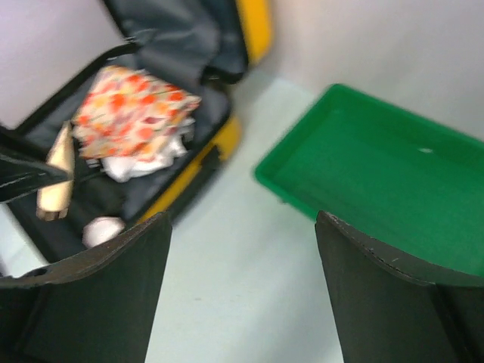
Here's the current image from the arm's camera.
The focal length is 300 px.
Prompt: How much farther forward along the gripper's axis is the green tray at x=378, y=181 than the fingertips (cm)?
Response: 24

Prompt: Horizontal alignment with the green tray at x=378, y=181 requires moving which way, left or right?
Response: right

